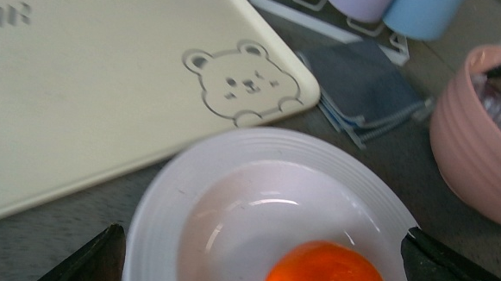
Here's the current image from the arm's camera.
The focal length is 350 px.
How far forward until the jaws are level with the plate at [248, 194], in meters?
0.138 m

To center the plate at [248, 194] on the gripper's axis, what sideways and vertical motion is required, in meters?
right: 0.006 m / down: 0.081 m

